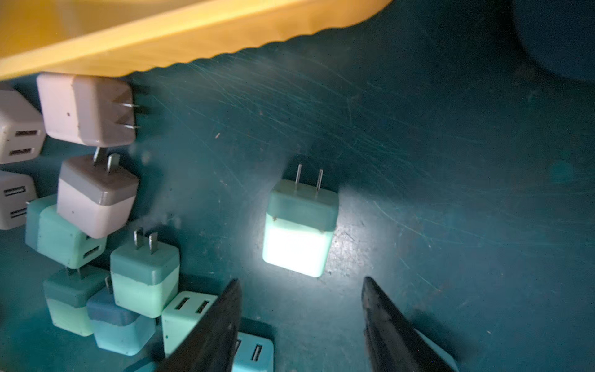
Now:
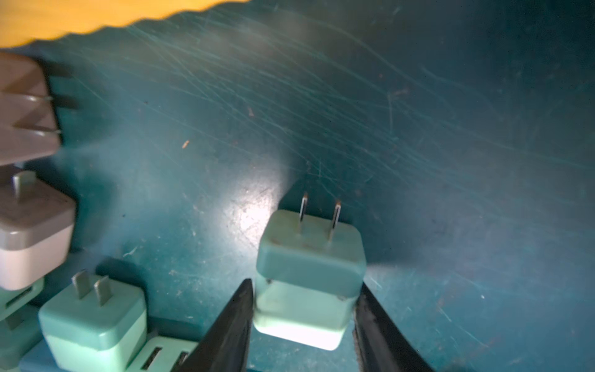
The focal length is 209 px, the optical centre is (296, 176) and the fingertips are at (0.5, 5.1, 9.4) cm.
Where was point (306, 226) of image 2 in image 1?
[300, 187]
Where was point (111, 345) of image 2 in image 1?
[158, 282]
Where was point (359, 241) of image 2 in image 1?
[332, 197]
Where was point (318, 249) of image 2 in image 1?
[307, 198]
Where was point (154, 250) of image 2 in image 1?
[190, 216]
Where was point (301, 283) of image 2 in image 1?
[295, 220]
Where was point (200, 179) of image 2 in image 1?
[225, 159]
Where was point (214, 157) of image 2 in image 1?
[236, 143]
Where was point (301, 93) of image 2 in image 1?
[293, 99]
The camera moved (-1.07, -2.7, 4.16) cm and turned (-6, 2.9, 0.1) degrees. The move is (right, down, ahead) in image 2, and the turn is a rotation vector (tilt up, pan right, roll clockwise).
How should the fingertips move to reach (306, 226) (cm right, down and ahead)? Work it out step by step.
Match in image 1: (300, 187)
Lens distortion: small
Corrected for the turn = (300, 187) rotated by (6, -2.9, -0.1) degrees = (289, 165)
Shift in y = 165 - 226 = -61 px
Pixels from centre = 165 - 176 = -11 px
Depth = (focal length × move down - pixels from centre × move ahead) / shift = (209 × (-2.7) - (-11) × 4.16) / (-61) = (-564.3 - (-45.76)) / (-61) = -518.54 / (-61) = 8.5 cm
Right of the camera = (x - centre x) × depth / focal length = (306 - 296) × 8.5 / 209 = 0.4 cm
Down from the camera = (y - centre y) × depth / focal length = (226 - 176) × 8.5 / 209 = 2.0 cm
Offset = (right, down, depth) - fingertips = (0.4, 2.0, 8.5) - (0.5, 5.1, 9.4) = (-0.1, -3.1, -0.9) cm
Between the fingers? no
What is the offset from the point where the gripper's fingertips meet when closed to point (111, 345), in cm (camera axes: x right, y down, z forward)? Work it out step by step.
Match in image 1: (158, 282)
Lens distortion: small
Corrected for the turn = (158, 282) rotated by (6, -2.9, -0.1) degrees = (149, 259)
Shift in y = 259 - 345 = -86 px
Pixels from centre = 259 - 176 = 83 px
Depth = (focal length × move down - pixels from centre × move ahead) / shift = (209 × (-2.7) - 83 × 4.16) / (-86) = (-564.3 - 345.28) / (-86) = -909.58 / (-86) = 10.6 cm
Right of the camera ≈ -9.4 cm
Down from the camera ≈ 8.0 cm
Offset = (right, down, depth) - fingertips = (-9.4, 8.0, 10.6) - (0.5, 5.1, 9.4) = (-9.9, 2.9, 1.2) cm
Between the fingers? no
